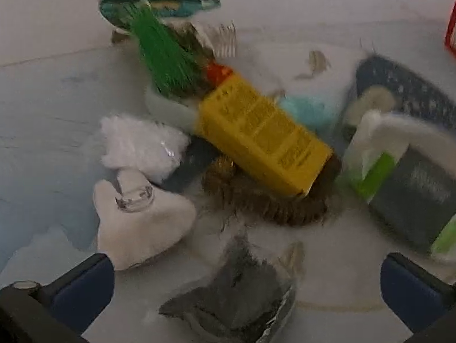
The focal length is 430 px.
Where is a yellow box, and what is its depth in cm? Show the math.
Location: (238, 121)
Edges: (208, 96), (314, 180)
Apparent span = sqrt((314 - 208)^2 + (180 - 96)^2) = 135 px
Actual span ≈ 7.3 cm
Depth = focal length * actual span / apparent span = 430 * 7.3 / 135 = 23.3 cm
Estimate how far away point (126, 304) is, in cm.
19.9
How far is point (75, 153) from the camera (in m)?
0.267
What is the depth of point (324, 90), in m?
0.325
